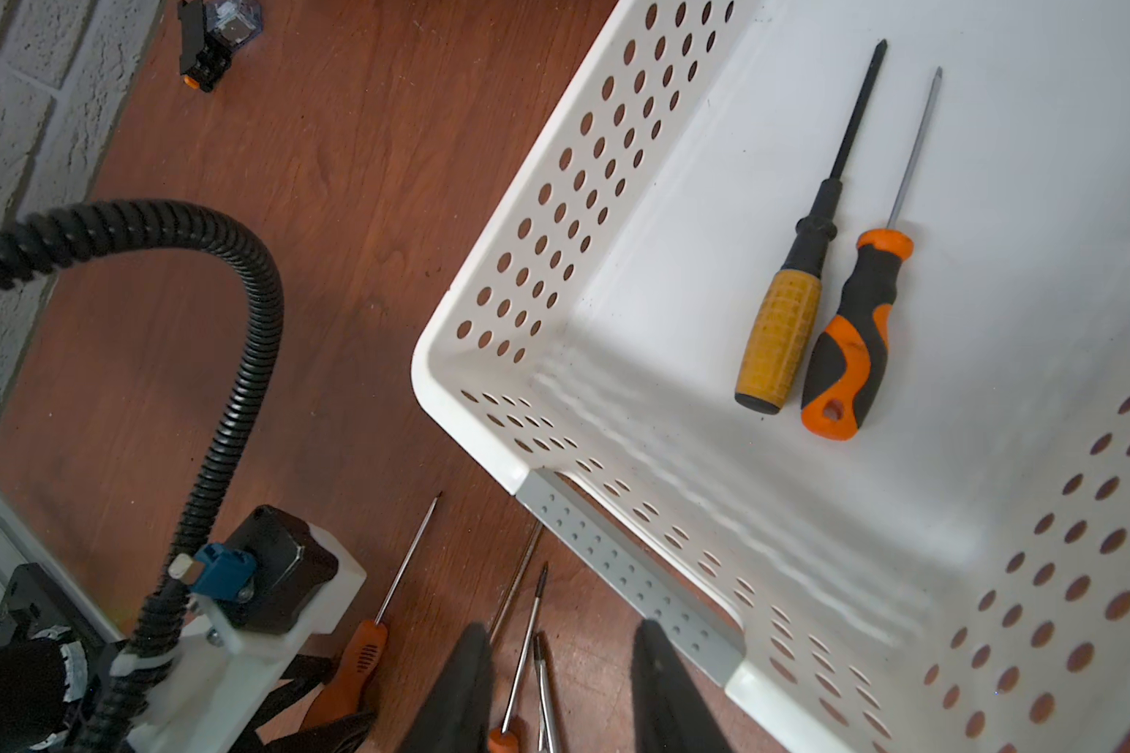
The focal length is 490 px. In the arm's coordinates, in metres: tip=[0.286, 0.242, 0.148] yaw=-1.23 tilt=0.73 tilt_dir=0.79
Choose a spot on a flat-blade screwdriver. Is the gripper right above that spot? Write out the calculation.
Flat-blade screwdriver: pixel (503, 746)
Where the gripper would land: (626, 584)
Gap right in the picture ≈ -0.077 m
Gap up in the picture ≈ -0.084 m
Picture right, in the arm's axes = (cos(yaw), sin(yaw)) = (cos(-1.23), sin(-1.23)) = (0.334, -0.942)
Picture up, in the arm's axes = (-sin(yaw), cos(yaw)) = (0.942, 0.334)
Move = gap right × picture right + gap up × picture up = -0.077 × (0.334, -0.942) + (-0.084) × (0.942, 0.334) = (-0.105, 0.044) m
New position = tip + move = (0.286, 0.242) + (-0.105, 0.044) = (0.181, 0.286) m
Distance to move = √((-0.105)² + 0.044²) = 0.114 m
Lined up (within 0.02 m)? 0.114 ≥ 0.02, so no
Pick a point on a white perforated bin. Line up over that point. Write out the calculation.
White perforated bin: pixel (971, 575)
Where the gripper would land: (626, 584)
Gap right in the picture ≈ 0.108 m
Gap up in the picture ≈ -0.004 m
Picture right, in the arm's axes = (cos(yaw), sin(yaw)) = (cos(-1.23), sin(-1.23)) = (0.334, -0.942)
Picture up, in the arm's axes = (-sin(yaw), cos(yaw)) = (0.942, 0.334)
Move = gap right × picture right + gap up × picture up = 0.108 × (0.334, -0.942) + (-0.004) × (0.942, 0.334) = (0.032, -0.103) m
New position = tip + move = (0.286, 0.242) + (0.032, -0.103) = (0.318, 0.139) m
Distance to move = √(0.032² + (-0.103)²) = 0.108 m
Lined up before moving (within 0.02 m)? 0.108 ≥ 0.02, so no
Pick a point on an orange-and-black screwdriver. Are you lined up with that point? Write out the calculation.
Orange-and-black screwdriver: pixel (337, 700)
Where the gripper would land: (626, 584)
Gap right in the picture ≈ -0.174 m
Gap up in the picture ≈ -0.080 m
Picture right, in the arm's axes = (cos(yaw), sin(yaw)) = (cos(-1.23), sin(-1.23)) = (0.334, -0.942)
Picture up, in the arm's axes = (-sin(yaw), cos(yaw)) = (0.942, 0.334)
Move = gap right × picture right + gap up × picture up = -0.174 × (0.334, -0.942) + (-0.080) × (0.942, 0.334) = (-0.133, 0.137) m
New position = tip + move = (0.286, 0.242) + (-0.133, 0.137) = (0.153, 0.379) m
Distance to move = √((-0.133)² + 0.137²) = 0.191 m
Lined up (within 0.02 m)? 0.191 ≥ 0.02, so no
